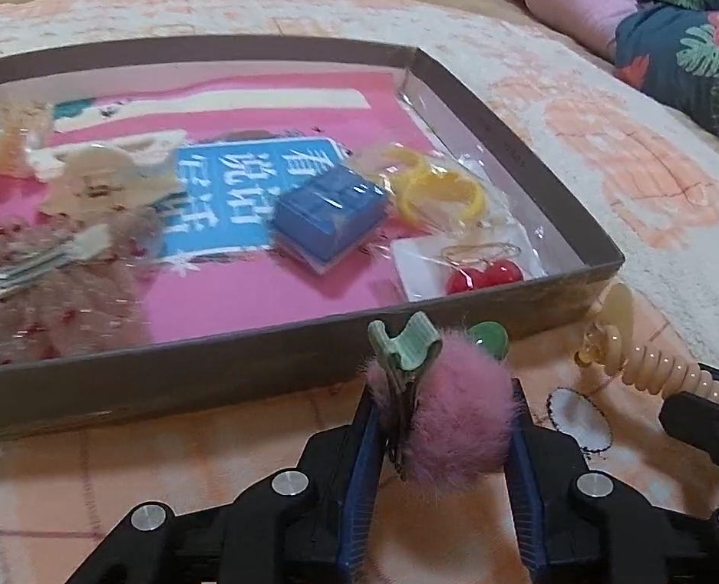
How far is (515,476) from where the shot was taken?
0.085m

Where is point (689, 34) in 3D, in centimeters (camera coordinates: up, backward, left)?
(38.3, -49.0, -46.5)

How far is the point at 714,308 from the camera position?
0.710 ft

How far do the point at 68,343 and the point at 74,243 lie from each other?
3.6cm

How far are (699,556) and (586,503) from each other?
0.023 metres

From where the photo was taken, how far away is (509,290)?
14.8cm

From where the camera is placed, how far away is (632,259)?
0.767ft

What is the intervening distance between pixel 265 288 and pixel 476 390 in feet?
0.335

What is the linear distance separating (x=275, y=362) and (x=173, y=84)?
0.221 meters

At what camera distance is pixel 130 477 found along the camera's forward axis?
11.6 cm

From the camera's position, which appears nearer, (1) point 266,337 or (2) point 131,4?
(1) point 266,337

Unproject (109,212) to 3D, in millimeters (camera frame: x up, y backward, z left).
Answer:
(28, -157, 94)

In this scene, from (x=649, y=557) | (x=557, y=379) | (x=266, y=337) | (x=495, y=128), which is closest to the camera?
(x=649, y=557)

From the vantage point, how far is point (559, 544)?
63mm

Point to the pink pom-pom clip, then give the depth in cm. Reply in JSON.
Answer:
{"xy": [453, 415], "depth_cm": 9.4}

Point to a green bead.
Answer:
(489,340)

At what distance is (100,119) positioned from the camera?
0.759 ft

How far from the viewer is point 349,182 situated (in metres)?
0.191

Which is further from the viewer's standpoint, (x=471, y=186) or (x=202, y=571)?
(x=471, y=186)
